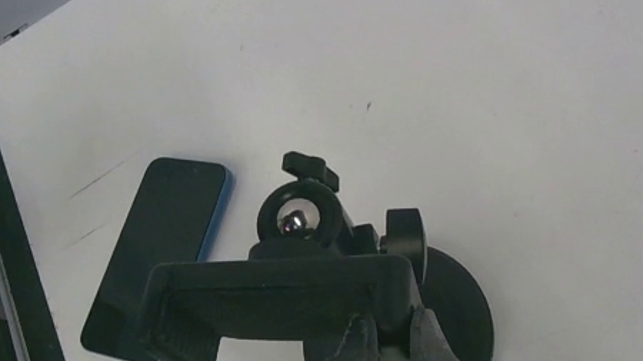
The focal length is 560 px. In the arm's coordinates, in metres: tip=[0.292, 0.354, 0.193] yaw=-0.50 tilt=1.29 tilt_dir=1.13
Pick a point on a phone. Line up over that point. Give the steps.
Phone: pixel (182, 194)
Spot straight below the gripper: (396, 324)
Gap right in the image ≈ -0.193 m
Gap up in the image ≈ 0.152 m
Image right, in the arm's axes = (cos(yaw), sin(yaw)) = (cos(-0.50), sin(-0.50)) = (0.878, -0.479)
Image up, in the arm's axes = (-sin(yaw), cos(yaw)) = (0.479, 0.878)
Move = gap right × image right + gap up × image up = -0.193 × (0.878, -0.479) + 0.152 × (0.479, 0.878) = (-0.097, 0.226) m
New position = tip + move = (0.292, 0.354) + (-0.097, 0.226) = (0.195, 0.580) m
Distance to move = √((-0.097)² + 0.226²) = 0.246 m
Lined up before moving (within 0.02 m)? 0.246 ≥ 0.02, so no
